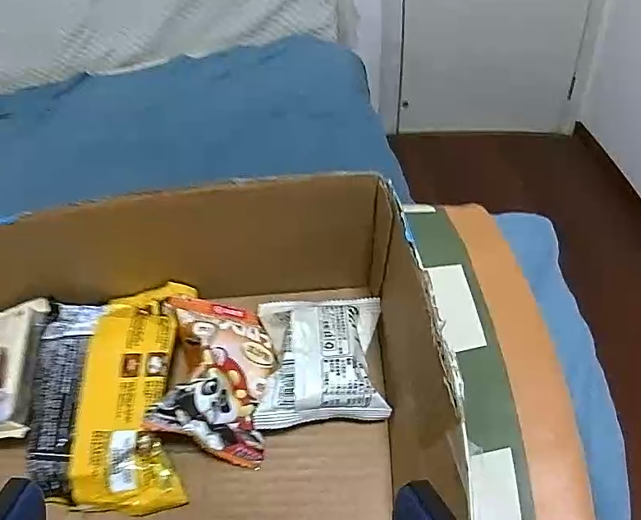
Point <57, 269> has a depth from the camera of 14.1 in.
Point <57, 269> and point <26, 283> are 1.4 in apart.
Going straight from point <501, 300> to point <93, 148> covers 43.0 in.
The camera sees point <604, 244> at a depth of 65.5 in.
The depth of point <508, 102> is 77.8 in.
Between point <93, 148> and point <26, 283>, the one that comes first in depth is point <26, 283>.
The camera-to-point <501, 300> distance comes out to 15.4 in.
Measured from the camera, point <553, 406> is 12.9 in away.
